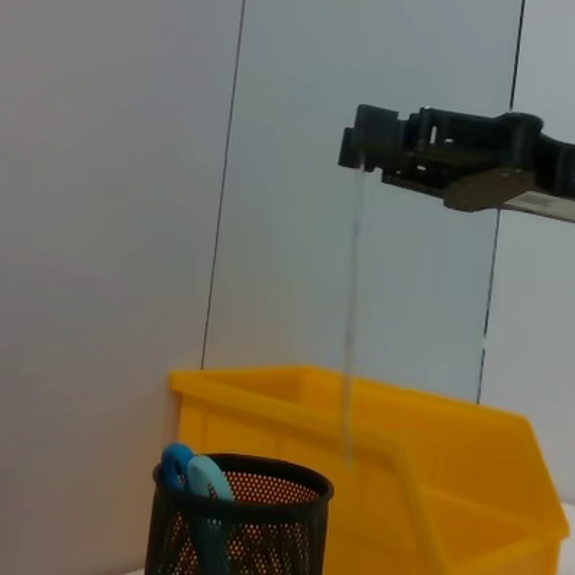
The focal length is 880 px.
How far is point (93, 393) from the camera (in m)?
0.522
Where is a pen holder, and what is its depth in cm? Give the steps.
Position in the image: (271, 532)
Edges: (152, 514), (326, 514)
Apparent span = 326 - 152 = 174 px
True span ≈ 7.5 cm
Depth = focal length × true span / apparent span = 880 × 7.5 / 174 = 37.9 cm
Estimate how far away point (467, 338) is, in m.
0.881
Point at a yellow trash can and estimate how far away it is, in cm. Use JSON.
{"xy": [445, 491], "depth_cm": 58.3}
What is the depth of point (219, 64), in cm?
57.9
